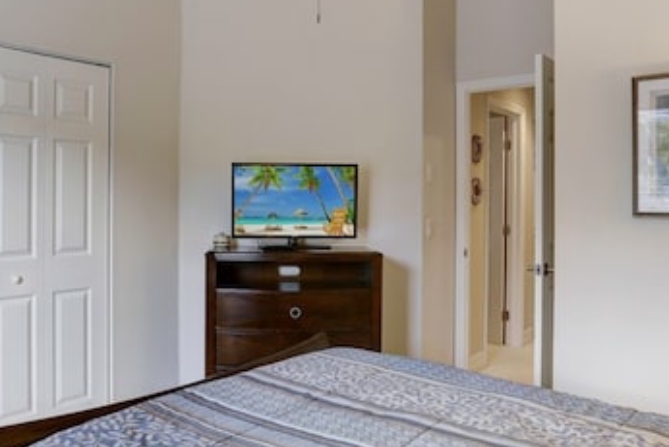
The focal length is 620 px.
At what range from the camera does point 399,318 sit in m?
3.78

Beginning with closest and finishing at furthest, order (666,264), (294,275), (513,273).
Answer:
(666,264) → (294,275) → (513,273)

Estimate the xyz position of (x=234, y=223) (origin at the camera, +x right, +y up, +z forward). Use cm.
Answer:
(-57, 0, 345)

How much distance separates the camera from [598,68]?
8.86 ft

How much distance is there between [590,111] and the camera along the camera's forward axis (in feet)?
8.97

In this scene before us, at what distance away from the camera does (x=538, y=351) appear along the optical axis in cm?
293

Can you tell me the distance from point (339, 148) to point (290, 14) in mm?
862

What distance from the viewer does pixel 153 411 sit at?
156cm

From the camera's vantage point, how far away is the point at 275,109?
12.1 feet

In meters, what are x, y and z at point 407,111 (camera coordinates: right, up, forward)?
(0.41, 0.67, 3.69)

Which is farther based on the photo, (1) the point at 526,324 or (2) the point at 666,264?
(1) the point at 526,324

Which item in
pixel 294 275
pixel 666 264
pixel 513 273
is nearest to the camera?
pixel 666 264

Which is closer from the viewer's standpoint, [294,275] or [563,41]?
[563,41]

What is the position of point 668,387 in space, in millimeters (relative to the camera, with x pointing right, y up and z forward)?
(1291, -641, 2624)

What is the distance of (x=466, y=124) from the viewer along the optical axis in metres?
4.15

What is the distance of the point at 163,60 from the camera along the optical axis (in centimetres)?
353

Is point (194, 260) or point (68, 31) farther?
point (194, 260)

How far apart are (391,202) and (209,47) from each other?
1442 mm

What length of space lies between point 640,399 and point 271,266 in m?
1.81

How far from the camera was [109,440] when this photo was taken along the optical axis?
1.33 meters

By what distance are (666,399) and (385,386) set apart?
1.41 meters

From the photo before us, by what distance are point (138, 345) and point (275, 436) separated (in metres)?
2.28

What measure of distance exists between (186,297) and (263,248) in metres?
0.65
